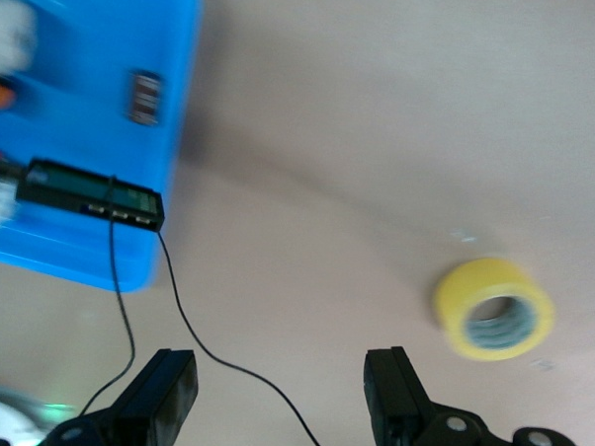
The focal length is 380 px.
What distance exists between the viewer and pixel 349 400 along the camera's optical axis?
537 mm

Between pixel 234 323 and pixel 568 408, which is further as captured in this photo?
pixel 568 408

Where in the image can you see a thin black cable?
[199, 342]

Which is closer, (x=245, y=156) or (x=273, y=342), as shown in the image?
(x=245, y=156)

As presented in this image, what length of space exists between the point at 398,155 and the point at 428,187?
4.8 centimetres

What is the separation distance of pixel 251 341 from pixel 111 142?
0.944 feet

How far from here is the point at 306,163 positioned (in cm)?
38.2

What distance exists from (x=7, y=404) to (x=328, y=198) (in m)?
0.560

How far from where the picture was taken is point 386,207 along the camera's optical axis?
15.80 inches

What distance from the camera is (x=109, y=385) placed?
1.758ft

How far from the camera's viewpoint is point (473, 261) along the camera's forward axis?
42.3 cm

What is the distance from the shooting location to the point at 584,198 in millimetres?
388

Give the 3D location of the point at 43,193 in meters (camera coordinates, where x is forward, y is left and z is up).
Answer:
(0.258, 0.169, 0.019)

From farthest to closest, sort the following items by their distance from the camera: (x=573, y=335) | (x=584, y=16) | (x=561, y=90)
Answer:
1. (x=573, y=335)
2. (x=561, y=90)
3. (x=584, y=16)

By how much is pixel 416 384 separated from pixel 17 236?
17.92 inches

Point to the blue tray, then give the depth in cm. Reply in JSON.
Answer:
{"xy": [84, 111], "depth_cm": 36.7}

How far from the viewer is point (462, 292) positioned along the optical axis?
40.6 centimetres

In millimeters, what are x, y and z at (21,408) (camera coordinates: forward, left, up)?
(564, 404, -271)

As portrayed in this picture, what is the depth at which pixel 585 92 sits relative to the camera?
1.121 feet
